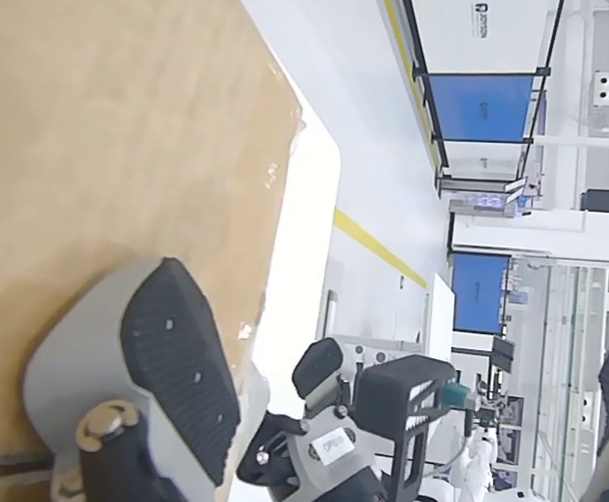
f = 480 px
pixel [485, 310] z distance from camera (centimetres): 639.7
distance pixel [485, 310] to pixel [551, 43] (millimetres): 4053
